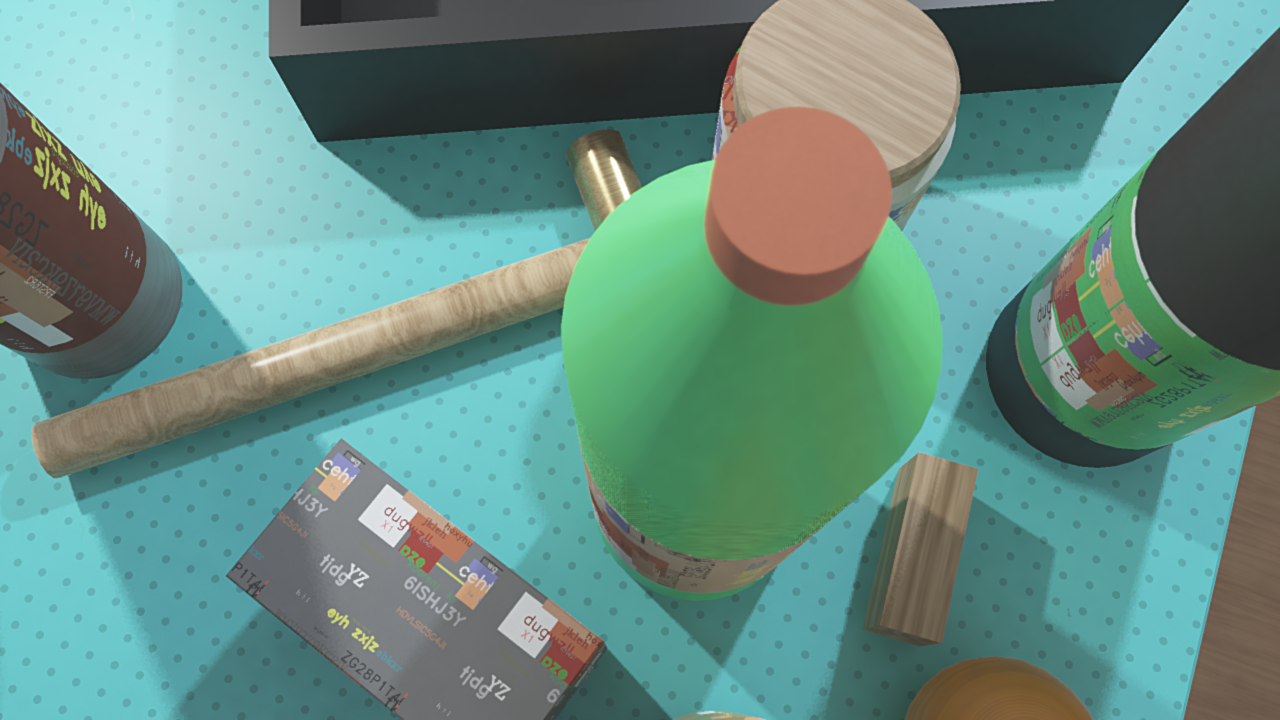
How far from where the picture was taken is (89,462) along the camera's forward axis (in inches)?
18.64

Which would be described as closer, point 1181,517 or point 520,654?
point 520,654

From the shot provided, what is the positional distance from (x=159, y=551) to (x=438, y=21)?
24.8cm

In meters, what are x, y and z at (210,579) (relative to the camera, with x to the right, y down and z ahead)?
(-0.178, 0.091, 0.477)

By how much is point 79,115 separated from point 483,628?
32.3 centimetres

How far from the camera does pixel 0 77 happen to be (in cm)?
54.0

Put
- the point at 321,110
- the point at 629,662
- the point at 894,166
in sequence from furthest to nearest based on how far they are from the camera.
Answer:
the point at 321,110, the point at 629,662, the point at 894,166

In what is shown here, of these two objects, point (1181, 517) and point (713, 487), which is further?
point (1181, 517)

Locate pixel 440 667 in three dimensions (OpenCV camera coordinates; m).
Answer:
(-0.069, 0.106, 0.396)

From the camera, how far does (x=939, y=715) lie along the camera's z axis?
413 mm

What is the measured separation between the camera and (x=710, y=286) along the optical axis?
210 millimetres

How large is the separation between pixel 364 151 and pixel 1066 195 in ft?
1.064

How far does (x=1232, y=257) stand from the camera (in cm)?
31.1

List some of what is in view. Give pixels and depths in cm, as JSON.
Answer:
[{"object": "box", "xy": [412, 602], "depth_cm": 40.2}, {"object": "hammer", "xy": [340, 340], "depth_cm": 47.9}]

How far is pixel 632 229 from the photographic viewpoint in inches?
9.72

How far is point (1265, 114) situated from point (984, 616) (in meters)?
0.255

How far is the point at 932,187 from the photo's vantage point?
1.734 ft

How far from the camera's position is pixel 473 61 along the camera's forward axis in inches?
18.77
